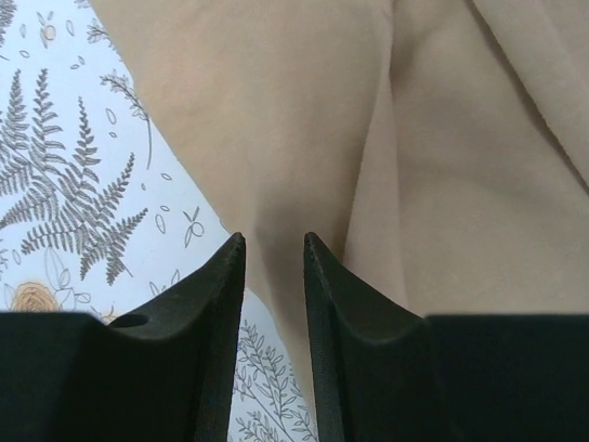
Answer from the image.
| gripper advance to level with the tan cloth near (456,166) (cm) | 2.5 |
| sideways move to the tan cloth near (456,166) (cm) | 6.7 right |
